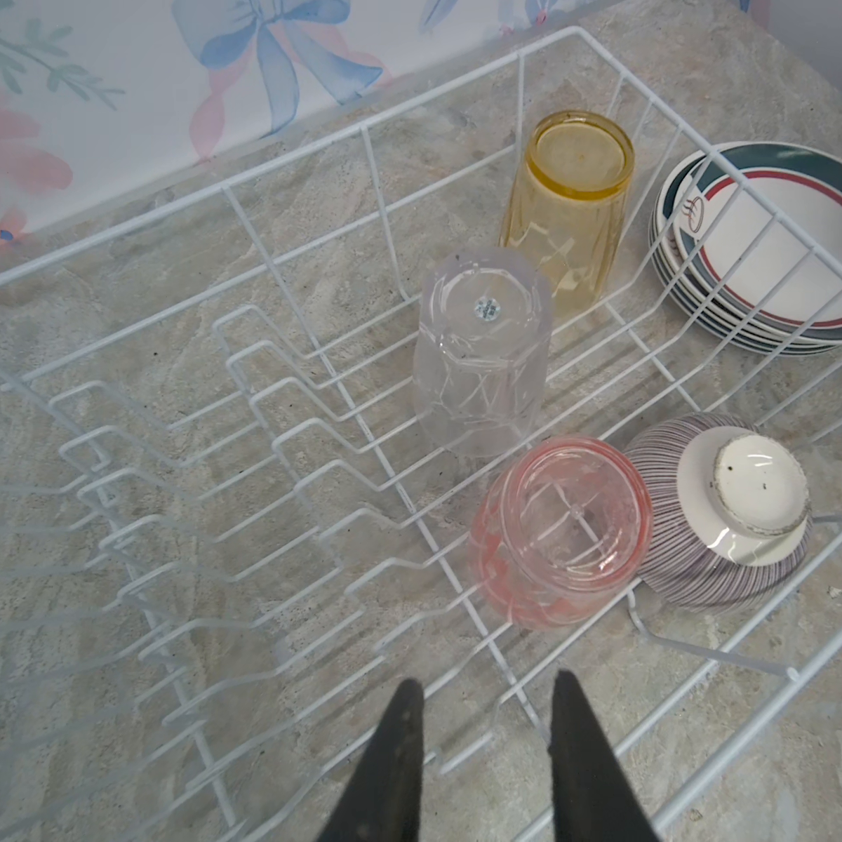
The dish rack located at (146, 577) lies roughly 27.3 centimetres from the fingertips.
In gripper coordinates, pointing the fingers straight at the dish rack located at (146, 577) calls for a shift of 19.5 centimetres to the left and 11.0 centimetres down.
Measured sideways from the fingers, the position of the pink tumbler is 3.6 centimetres to the right.
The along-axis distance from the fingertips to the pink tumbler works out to 9.6 centimetres.
